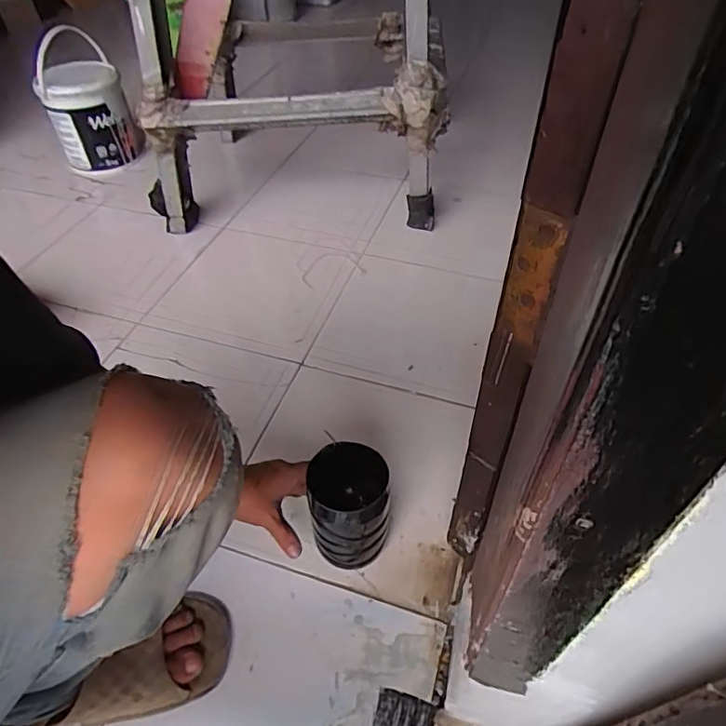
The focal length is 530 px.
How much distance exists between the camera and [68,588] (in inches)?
11.47

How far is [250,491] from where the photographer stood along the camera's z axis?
0.54 m

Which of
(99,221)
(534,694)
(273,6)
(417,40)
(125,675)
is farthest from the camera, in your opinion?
(273,6)

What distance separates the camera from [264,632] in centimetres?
56.4

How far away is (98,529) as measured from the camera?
0.29m

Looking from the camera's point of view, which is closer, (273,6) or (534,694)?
(534,694)

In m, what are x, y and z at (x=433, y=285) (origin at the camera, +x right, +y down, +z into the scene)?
(0.124, -0.137, 0.934)

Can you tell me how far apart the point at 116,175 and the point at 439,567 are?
1.21 meters

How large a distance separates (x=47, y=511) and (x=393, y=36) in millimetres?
1258

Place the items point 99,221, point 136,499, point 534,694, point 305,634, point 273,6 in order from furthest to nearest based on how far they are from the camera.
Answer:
1. point 273,6
2. point 99,221
3. point 305,634
4. point 534,694
5. point 136,499

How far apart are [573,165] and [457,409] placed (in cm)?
51.8

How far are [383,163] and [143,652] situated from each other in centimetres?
101.0

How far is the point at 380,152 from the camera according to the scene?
1.19 meters

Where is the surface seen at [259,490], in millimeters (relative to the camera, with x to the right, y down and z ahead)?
(-107, 131, 542)

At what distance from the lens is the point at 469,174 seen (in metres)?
1.29

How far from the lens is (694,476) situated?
6.95 inches

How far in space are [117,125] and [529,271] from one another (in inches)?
49.52

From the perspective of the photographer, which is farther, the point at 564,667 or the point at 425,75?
the point at 425,75

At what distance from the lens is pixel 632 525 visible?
20.8cm

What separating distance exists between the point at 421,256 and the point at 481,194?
0.28 metres

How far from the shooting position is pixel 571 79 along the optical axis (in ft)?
0.77

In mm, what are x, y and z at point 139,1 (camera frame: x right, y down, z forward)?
(-349, -563, 823)

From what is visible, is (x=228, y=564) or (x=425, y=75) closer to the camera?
(x=228, y=564)
